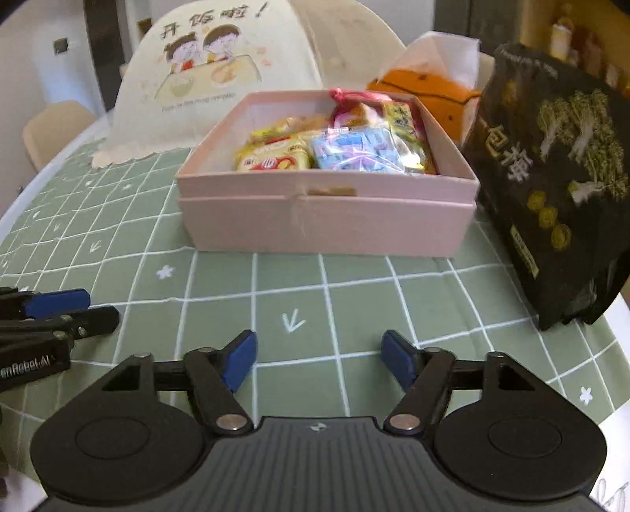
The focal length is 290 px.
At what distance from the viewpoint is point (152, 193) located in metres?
0.274

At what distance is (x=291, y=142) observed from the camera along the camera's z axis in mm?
221

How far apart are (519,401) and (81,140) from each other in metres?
0.838

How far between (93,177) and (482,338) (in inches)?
19.49

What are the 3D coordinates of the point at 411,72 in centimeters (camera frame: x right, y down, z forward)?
(12.1, -25.1, 30.8)

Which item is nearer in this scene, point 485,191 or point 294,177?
point 294,177

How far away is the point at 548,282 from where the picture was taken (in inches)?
5.81

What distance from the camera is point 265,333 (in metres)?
0.167

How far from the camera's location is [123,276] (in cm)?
19.7

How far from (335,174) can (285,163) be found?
0.215ft

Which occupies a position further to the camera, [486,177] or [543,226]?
[486,177]

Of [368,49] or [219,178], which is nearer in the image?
[219,178]

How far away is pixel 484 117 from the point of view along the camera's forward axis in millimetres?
239

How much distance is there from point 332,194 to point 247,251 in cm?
7.9

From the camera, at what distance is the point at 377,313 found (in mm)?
175

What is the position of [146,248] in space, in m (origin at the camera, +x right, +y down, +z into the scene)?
(-0.145, -0.015, 0.217)

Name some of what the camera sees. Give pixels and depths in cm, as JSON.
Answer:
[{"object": "domed food cover", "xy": [221, 79], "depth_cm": 32.4}, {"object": "pink box", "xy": [327, 225], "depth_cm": 18.9}, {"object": "tall black bag", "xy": [551, 177], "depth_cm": 15.1}]

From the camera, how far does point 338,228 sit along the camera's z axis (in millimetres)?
190
